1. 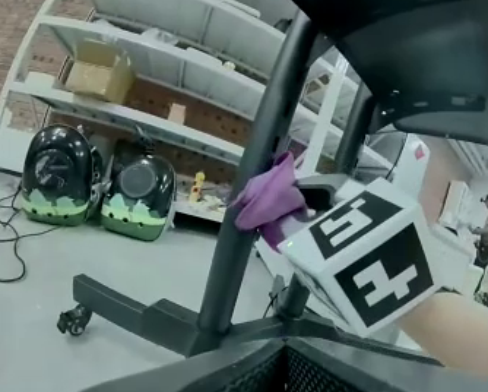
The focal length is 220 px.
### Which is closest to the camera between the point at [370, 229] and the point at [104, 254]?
the point at [370, 229]

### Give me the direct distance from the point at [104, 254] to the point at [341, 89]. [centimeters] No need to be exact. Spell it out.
one hundred ninety-four centimetres

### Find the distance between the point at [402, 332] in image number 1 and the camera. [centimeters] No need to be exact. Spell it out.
thirty-nine centimetres

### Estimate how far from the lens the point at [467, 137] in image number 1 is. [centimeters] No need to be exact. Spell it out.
thirty-one centimetres

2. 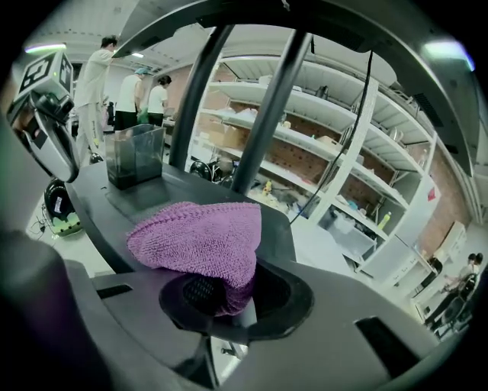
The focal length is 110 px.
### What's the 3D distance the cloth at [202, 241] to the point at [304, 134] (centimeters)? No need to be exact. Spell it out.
one hundred ninety-one centimetres

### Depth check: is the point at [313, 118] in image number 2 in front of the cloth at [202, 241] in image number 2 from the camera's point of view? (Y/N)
N

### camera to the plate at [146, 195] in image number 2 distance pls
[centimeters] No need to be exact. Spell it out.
sixteen centimetres

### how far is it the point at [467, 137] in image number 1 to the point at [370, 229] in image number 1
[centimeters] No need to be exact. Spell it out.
forty-six centimetres

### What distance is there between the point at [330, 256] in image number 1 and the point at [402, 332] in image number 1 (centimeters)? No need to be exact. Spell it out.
fifty-three centimetres

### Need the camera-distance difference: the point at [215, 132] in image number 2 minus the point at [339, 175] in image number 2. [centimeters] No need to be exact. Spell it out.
thirty-eight centimetres

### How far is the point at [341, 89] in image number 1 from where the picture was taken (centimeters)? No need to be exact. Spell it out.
one hundred sixty-seven centimetres

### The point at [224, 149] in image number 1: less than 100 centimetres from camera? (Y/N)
N

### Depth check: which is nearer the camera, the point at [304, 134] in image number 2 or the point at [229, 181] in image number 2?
the point at [229, 181] in image number 2

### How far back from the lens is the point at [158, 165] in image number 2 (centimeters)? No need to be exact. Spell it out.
nineteen centimetres

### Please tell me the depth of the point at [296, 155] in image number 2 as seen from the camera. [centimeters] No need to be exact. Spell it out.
one hundred sixty centimetres

